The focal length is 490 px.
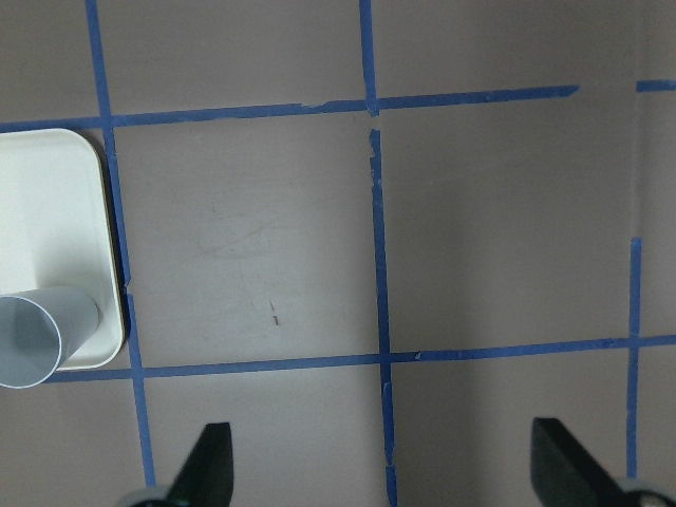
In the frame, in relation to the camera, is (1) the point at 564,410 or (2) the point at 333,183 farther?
(1) the point at 564,410

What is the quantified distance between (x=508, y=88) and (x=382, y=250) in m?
0.183

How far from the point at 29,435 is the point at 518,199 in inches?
20.74

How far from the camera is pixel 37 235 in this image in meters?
0.452

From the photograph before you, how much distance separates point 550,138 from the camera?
0.444 metres

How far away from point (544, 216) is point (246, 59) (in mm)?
305

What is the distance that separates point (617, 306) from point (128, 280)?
46.5 centimetres

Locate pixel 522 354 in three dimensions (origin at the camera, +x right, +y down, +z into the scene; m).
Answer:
(0.176, 0.096, 0.474)

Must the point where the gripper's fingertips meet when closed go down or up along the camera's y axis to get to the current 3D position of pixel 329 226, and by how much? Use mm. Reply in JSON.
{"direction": "up", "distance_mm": 84}

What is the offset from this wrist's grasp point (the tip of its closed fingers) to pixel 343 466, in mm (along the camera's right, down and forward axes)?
(-9, 154, 330)

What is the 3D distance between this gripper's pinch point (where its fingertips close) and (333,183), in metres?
0.314

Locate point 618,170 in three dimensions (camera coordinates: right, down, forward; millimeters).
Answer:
(254, -78, 448)

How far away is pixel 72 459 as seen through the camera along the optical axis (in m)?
0.488

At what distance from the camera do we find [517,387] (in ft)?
1.570

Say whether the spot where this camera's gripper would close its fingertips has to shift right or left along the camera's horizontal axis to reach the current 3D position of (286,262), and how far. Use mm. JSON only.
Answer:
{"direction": "left", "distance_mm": 63}

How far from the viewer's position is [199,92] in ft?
1.431

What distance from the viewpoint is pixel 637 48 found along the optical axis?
432mm

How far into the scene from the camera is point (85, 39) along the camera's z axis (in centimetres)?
42.9

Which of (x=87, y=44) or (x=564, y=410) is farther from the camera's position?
(x=564, y=410)

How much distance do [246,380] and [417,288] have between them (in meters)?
0.188

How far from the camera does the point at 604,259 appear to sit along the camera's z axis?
0.461 meters

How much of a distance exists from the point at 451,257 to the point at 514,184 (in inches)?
3.45

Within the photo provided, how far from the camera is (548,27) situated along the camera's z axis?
42.9 centimetres

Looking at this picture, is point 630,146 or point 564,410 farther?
point 564,410

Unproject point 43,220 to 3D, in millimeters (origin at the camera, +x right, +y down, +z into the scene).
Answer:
(-273, -32, 449)
